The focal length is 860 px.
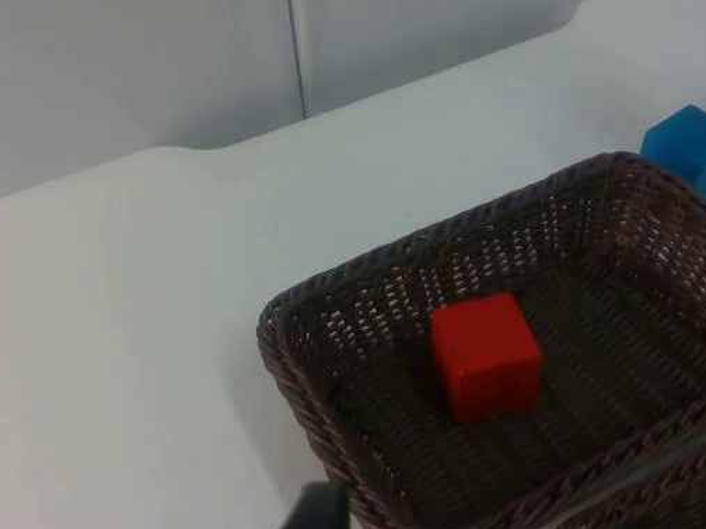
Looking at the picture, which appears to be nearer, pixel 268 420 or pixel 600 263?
pixel 268 420

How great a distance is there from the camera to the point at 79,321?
59.0 centimetres

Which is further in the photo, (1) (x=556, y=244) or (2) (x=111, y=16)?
(2) (x=111, y=16)

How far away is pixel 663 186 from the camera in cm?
55.7

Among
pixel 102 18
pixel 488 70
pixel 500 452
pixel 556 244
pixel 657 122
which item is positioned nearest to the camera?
pixel 500 452

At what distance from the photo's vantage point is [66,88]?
25.41 inches

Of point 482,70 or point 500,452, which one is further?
point 482,70

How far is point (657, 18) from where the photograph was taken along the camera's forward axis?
801 mm

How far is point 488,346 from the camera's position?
473 mm

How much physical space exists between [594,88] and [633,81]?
35 mm

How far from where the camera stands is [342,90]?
76.7 centimetres

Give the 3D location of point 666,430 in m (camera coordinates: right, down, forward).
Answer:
(0.160, 0.085, 0.434)

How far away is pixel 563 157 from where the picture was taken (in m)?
0.679

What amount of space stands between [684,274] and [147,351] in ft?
1.152

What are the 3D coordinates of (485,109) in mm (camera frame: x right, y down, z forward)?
(111, -129, 724)

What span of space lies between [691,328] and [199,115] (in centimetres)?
41.4

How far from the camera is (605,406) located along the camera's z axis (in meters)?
0.506

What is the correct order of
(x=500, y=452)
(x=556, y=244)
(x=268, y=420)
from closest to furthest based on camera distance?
(x=500, y=452) < (x=268, y=420) < (x=556, y=244)

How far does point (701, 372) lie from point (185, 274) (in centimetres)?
34.9

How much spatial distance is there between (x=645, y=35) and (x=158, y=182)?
450 mm

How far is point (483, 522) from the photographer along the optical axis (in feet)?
1.315

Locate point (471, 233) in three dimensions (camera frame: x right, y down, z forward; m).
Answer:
(0.074, -0.020, 0.538)

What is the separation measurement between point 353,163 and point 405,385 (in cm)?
22.7
